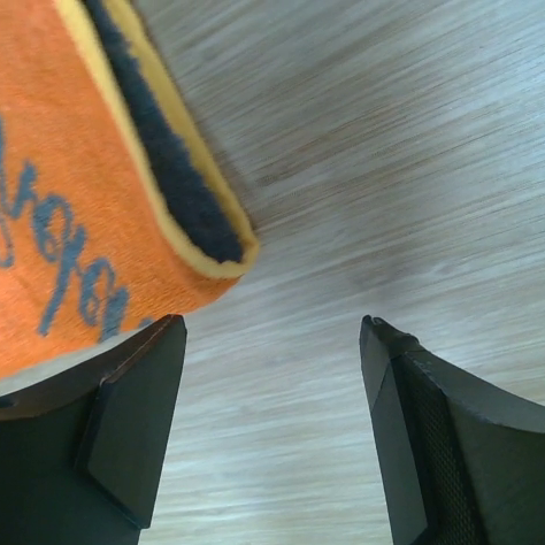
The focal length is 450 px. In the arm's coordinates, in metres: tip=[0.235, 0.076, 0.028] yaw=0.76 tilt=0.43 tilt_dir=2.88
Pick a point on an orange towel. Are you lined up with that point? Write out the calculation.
Orange towel: pixel (48, 246)
Spot straight below the gripper: (283, 300)
Gap right in the picture ≈ -0.092 m
Gap up in the picture ≈ 0.013 m
Picture right, in the arm's axes = (cos(yaw), sin(yaw)) = (cos(0.76), sin(0.76)) = (0.725, 0.689)
Picture up, in the arm's axes = (-sin(yaw), cos(yaw)) = (-0.689, 0.725)
Move = gap right × picture right + gap up × picture up = -0.092 × (0.725, 0.689) + 0.013 × (-0.689, 0.725) = (-0.076, -0.054) m
Goal = tip + move = (0.235, 0.076) + (-0.076, -0.054) = (0.159, 0.022) m
Distance to move = √((-0.076)² + (-0.054)²) = 0.093 m
Lined up (within 0.02 m)? 0.093 ≥ 0.02, so no
